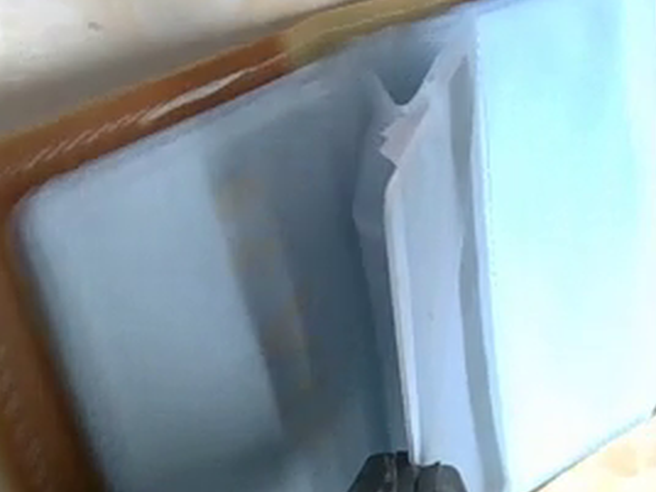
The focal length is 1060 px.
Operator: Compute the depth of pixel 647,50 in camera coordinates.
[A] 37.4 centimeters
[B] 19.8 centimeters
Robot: B
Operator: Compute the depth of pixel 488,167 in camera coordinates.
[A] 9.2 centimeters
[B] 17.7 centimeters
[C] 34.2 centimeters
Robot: B
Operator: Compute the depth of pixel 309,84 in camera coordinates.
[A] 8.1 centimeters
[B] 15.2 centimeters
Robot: B
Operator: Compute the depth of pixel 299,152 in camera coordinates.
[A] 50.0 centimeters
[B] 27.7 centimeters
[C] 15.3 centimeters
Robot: C
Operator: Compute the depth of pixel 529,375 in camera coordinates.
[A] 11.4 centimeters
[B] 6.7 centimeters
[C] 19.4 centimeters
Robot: C
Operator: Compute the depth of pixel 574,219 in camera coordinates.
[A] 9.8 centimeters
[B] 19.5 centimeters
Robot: B
